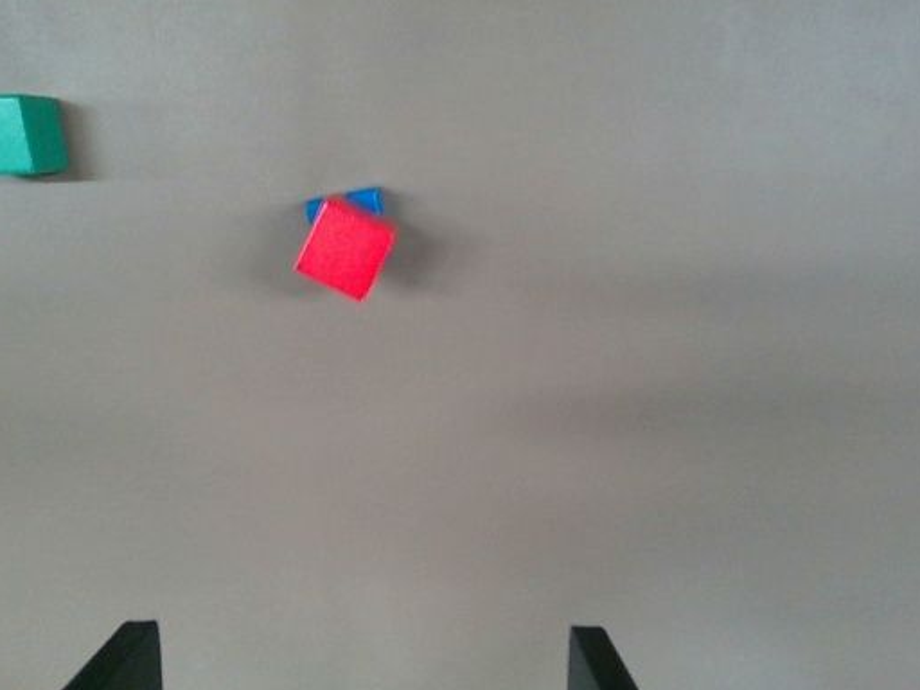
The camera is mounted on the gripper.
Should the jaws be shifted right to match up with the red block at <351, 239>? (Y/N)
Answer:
N
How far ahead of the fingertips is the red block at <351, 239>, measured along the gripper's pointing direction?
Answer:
28.3 cm
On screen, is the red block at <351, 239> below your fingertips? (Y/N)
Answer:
N
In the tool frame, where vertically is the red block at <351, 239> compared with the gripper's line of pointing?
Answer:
Up by 12.1 cm
